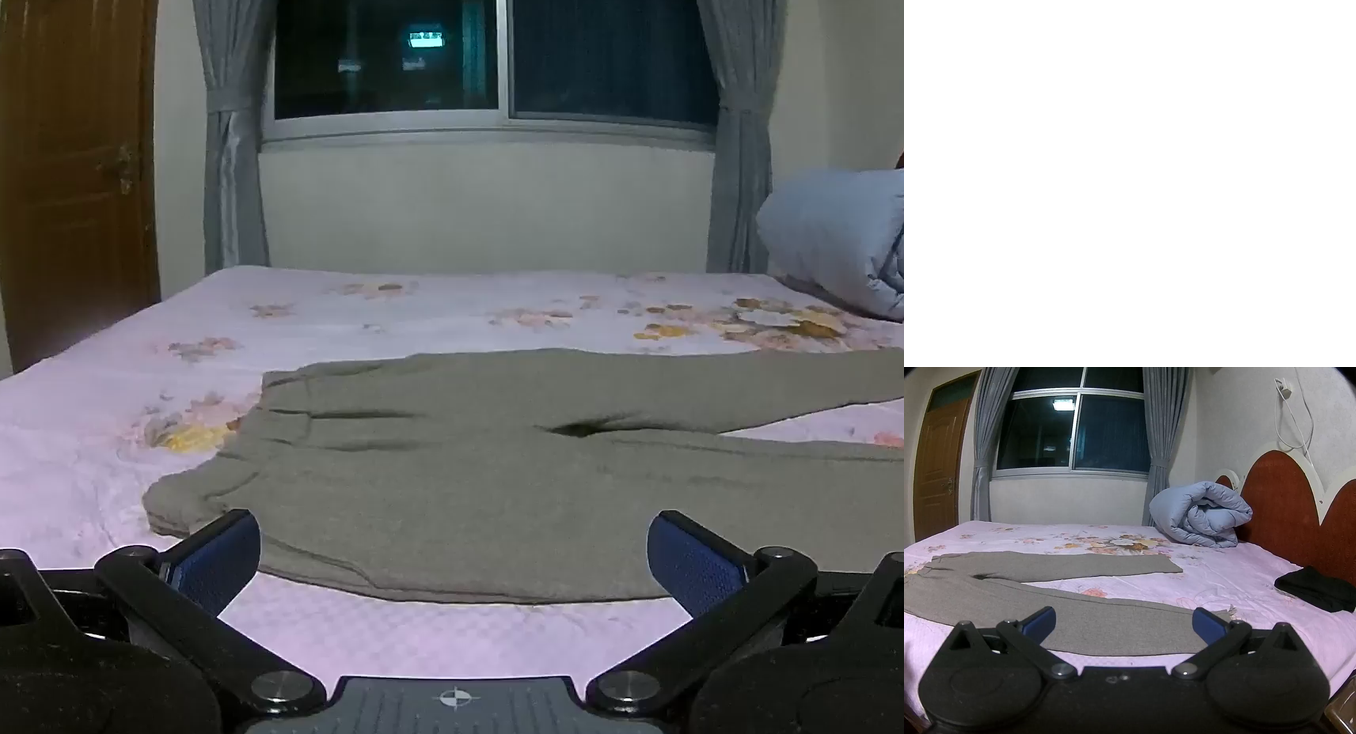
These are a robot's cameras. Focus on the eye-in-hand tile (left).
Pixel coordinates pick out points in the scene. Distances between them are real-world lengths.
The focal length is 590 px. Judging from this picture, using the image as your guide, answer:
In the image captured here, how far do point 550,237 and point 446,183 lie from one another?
37.9 cm

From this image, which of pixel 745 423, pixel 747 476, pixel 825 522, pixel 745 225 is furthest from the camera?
pixel 745 225

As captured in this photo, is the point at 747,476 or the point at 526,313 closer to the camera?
the point at 747,476

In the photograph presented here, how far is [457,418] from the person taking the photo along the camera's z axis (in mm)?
503

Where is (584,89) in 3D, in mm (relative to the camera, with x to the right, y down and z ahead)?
(449, -946, 1822)

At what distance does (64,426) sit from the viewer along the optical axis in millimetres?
510

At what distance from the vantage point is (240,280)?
1.315 m

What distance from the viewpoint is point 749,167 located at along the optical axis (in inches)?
67.67

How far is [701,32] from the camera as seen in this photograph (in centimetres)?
174.3

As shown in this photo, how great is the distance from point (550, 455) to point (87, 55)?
87.88 inches

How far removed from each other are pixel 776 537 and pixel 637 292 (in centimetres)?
91.4

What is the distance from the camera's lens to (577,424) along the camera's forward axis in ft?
1.582

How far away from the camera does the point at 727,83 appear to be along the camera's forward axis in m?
1.678

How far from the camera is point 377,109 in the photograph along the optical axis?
6.049 ft

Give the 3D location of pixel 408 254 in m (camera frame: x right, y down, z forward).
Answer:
(-0.142, -0.366, 1.886)

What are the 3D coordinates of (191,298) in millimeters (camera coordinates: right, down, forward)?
(-523, -140, 1108)

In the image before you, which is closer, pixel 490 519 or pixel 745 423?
pixel 490 519

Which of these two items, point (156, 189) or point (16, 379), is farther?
point (156, 189)

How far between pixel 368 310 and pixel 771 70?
167.1 cm

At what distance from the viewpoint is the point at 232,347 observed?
0.805m

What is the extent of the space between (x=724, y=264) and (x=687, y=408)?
60.97 inches

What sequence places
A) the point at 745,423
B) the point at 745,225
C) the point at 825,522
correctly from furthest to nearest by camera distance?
the point at 745,225 > the point at 745,423 > the point at 825,522

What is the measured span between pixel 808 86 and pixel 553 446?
2079 millimetres
